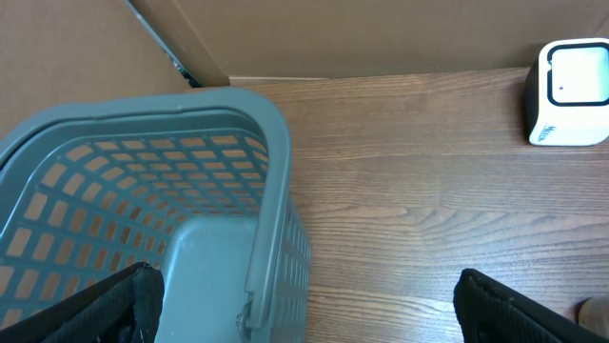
jaw tip to the grey basket at (145,179) distance (cm): 35.5
